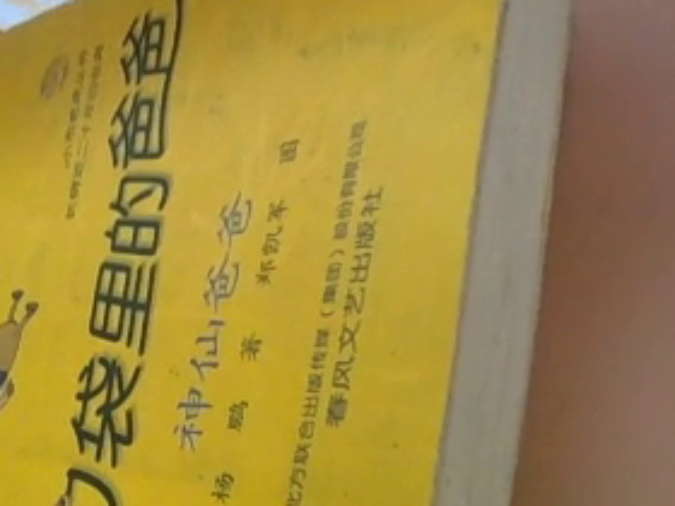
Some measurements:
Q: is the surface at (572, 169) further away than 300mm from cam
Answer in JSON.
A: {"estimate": false}
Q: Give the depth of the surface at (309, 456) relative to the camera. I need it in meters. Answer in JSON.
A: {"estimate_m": 0.105}
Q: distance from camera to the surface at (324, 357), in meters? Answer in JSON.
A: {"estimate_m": 0.108}
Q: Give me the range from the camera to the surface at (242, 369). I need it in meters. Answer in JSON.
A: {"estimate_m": 0.117}
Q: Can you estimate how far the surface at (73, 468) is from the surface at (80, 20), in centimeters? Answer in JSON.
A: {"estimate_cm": 8.7}
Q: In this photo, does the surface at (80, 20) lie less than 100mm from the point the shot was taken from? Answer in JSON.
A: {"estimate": false}
